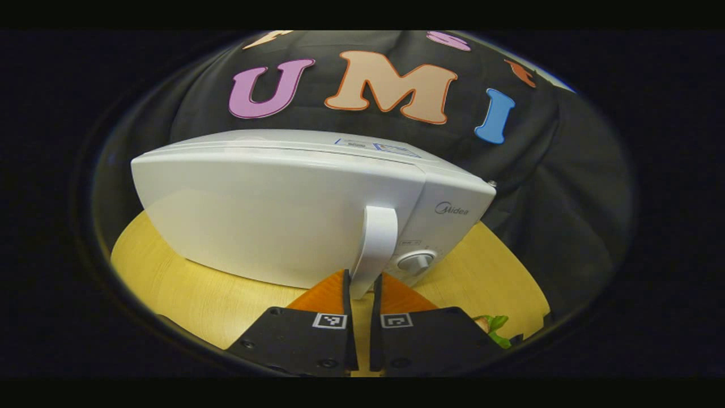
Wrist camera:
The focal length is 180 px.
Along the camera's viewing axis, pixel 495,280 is 30 centimeters out.
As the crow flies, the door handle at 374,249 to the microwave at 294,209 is 6 centimeters.
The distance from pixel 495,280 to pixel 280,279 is 43 centimeters.
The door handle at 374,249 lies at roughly 11 centimeters from the camera.
